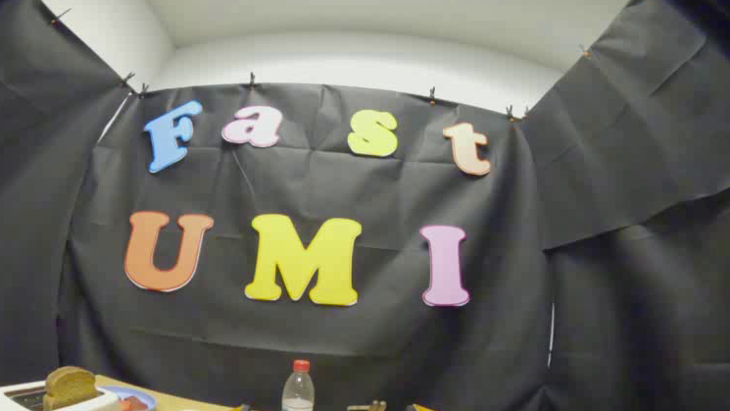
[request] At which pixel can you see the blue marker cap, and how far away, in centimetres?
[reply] The camera can't see the blue marker cap from here.
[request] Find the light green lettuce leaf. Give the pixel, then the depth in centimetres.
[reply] I can't see the light green lettuce leaf here.
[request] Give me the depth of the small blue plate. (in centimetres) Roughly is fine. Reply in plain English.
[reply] The depth is 44 centimeters.
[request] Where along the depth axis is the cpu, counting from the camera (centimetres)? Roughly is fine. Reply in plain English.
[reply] The camera can't see the cpu from here.
